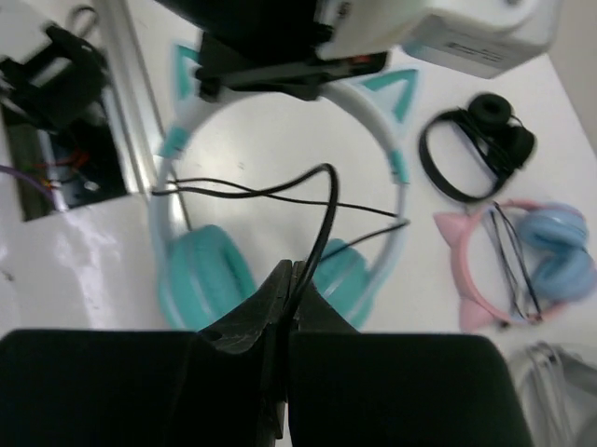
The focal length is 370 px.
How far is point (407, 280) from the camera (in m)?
0.500
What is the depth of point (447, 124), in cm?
57.6
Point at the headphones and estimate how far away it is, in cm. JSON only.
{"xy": [554, 228], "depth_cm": 49.9}
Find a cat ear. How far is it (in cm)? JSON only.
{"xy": [452, 223], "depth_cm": 52.0}
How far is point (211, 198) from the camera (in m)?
0.461
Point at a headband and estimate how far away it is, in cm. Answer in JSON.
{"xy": [345, 95], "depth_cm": 23.7}
